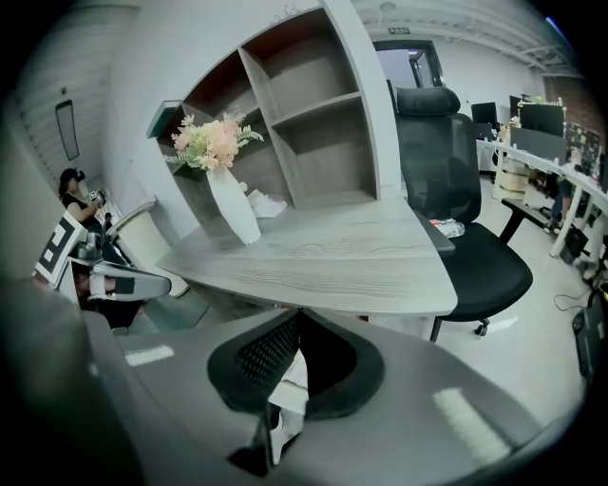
(1) Which one is less deep in the scene, point (330, 230) or point (337, 278)?
A: point (337, 278)
B: point (330, 230)
Solution: A
(2) Estimate the camera's range to point (263, 218).
A: 90 centimetres
B: 50 centimetres
C: 162 centimetres
D: 28 centimetres
Solution: B
(3) Which one's further back, point (377, 136) or point (168, 231)?
A: point (377, 136)
B: point (168, 231)
Solution: B
(4) I'd like the distance from the camera to point (177, 304).
A: 86 centimetres
B: 127 centimetres
Solution: A
(5) Range to point (390, 169)?
A: 20 centimetres
B: 28 centimetres
C: 57 centimetres
D: 40 centimetres
Solution: D
(6) How far is point (337, 278) away from point (377, 136)?
A: 70 centimetres
B: 44 centimetres
Solution: B
